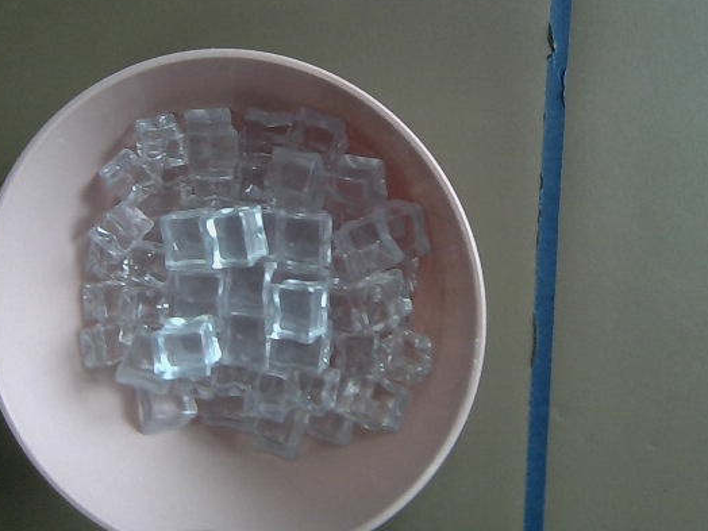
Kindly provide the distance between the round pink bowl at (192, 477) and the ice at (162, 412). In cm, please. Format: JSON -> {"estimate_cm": 3.3}
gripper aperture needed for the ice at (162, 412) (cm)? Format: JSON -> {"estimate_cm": 1.8}
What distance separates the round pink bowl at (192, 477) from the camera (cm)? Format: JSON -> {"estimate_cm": 29.0}
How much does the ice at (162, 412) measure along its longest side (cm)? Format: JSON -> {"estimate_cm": 2.7}
